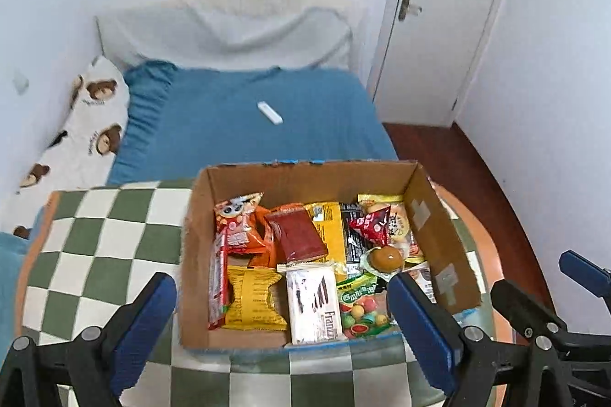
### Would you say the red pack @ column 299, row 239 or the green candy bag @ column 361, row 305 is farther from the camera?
red pack

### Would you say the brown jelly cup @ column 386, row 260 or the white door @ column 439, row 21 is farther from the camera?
white door

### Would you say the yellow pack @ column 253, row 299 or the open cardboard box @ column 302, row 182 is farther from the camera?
open cardboard box

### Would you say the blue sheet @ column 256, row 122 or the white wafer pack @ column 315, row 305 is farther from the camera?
blue sheet

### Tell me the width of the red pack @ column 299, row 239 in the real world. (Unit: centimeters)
5.9

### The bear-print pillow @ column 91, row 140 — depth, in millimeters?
941

